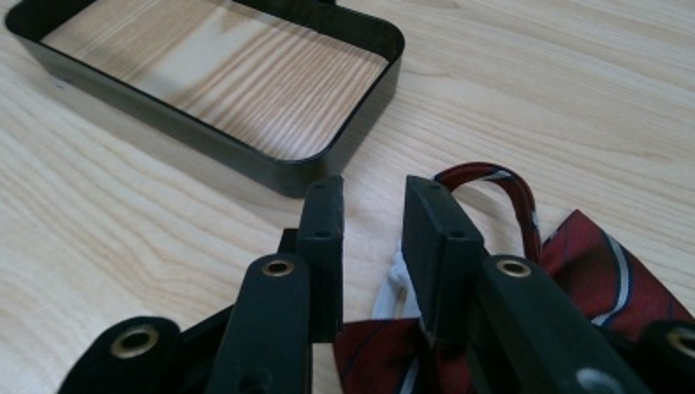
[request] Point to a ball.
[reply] not found
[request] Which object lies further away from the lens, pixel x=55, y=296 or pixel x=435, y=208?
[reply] pixel x=55, y=296
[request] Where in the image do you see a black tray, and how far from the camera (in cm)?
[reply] x=236, y=160, 16.9 centimetres
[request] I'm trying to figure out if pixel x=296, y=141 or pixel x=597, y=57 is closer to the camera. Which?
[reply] pixel x=296, y=141
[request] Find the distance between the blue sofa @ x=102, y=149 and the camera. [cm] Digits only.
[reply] not found
